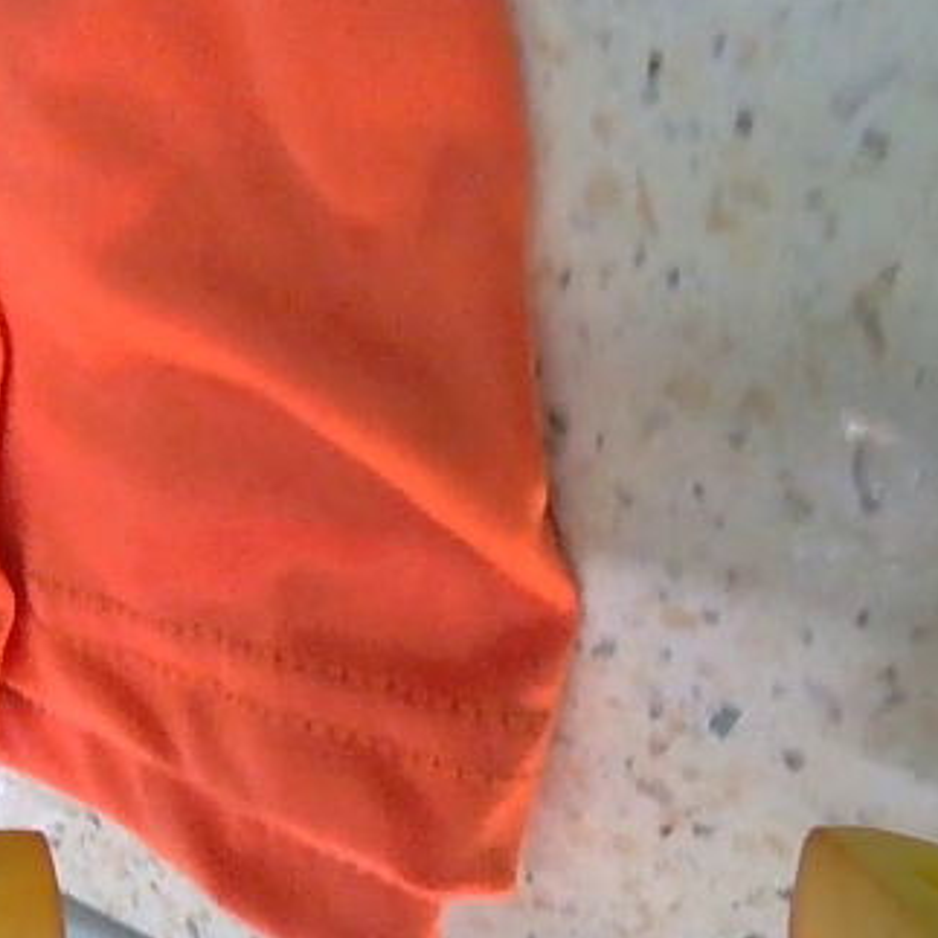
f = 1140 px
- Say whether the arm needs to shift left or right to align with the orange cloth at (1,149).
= left
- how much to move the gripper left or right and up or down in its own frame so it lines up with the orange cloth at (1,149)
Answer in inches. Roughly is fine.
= left: 2 / up: 2
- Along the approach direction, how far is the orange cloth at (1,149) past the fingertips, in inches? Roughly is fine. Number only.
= 2
